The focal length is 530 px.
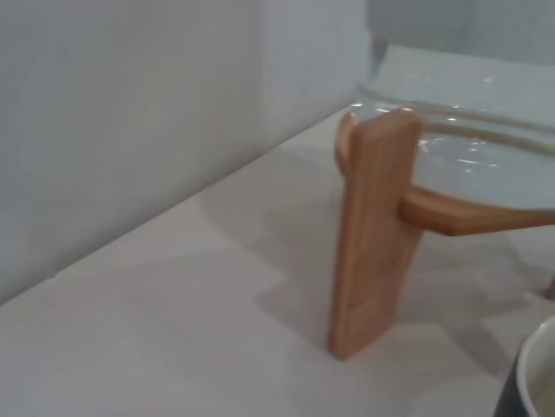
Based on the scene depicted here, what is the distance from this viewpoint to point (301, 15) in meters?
0.442

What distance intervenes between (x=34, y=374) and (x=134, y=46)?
0.199m

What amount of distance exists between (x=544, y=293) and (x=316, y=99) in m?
0.270

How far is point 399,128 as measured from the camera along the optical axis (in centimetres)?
22.5

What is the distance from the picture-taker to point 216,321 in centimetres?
31.7

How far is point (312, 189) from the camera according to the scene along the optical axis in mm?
435

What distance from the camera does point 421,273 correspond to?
1.164 feet

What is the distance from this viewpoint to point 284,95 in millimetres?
472

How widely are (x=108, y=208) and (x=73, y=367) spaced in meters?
0.118

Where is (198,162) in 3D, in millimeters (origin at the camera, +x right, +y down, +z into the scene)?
(-59, -38, 421)

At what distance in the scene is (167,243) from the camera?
37.6 centimetres

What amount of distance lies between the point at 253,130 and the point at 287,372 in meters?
0.232

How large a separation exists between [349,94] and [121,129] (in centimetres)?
28.6

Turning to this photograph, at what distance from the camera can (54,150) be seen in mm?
318

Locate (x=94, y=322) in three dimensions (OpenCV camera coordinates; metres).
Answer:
(-0.105, 0.066, 0.315)

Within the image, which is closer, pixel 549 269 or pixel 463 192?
pixel 463 192

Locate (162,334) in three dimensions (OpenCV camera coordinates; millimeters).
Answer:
(-64, 72, 309)

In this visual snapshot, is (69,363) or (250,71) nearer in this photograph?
(69,363)

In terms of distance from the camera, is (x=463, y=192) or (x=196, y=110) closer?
(x=463, y=192)

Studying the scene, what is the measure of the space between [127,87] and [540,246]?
305 millimetres

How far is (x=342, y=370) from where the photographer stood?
29.0cm
